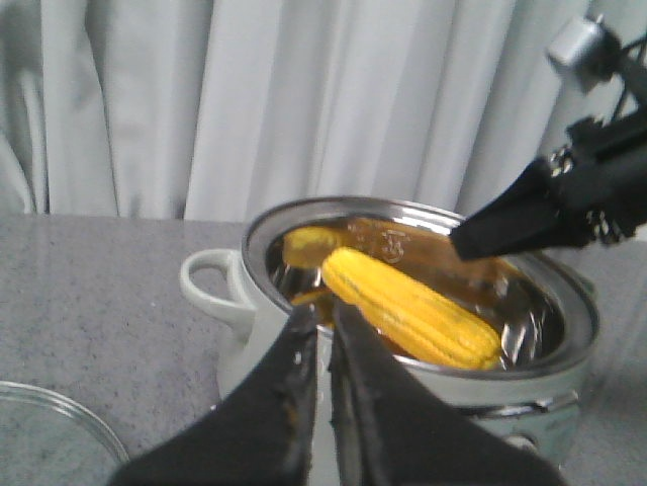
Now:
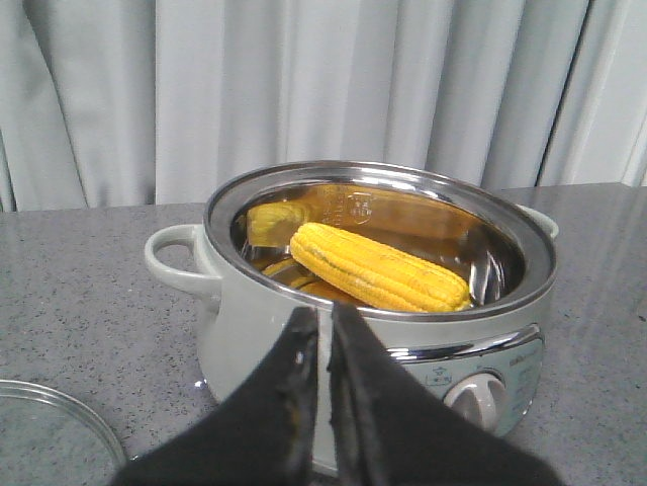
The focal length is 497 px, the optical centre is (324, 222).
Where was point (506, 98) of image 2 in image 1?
[543, 148]
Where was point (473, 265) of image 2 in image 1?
[508, 319]
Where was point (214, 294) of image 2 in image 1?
[246, 324]
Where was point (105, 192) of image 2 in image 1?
[137, 202]
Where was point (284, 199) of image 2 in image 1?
[320, 228]
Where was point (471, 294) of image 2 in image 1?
[503, 349]
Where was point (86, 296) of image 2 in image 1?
[109, 305]
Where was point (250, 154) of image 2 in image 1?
[282, 179]
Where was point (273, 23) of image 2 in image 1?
[320, 55]
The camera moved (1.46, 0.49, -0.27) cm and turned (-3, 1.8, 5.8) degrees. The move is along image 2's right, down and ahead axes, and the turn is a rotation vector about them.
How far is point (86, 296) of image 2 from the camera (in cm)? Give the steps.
Same point in image 1: (109, 305)
Lens distortion: small
Corrected for the turn = (109, 305) rotated by (3, -1.8, -5.8) degrees = (100, 302)
Shift in x = 100 - 86 = 14 px
Pixels from centre = 100 - 324 = -224 px
Depth = (focal length × move right - pixels from centre × move ahead) / shift = (497 × 1.46 - (-224) × (-0.27)) / 14 = (725.62 - 60.48) / 14 = 665.14 / 14 = 47.5 cm
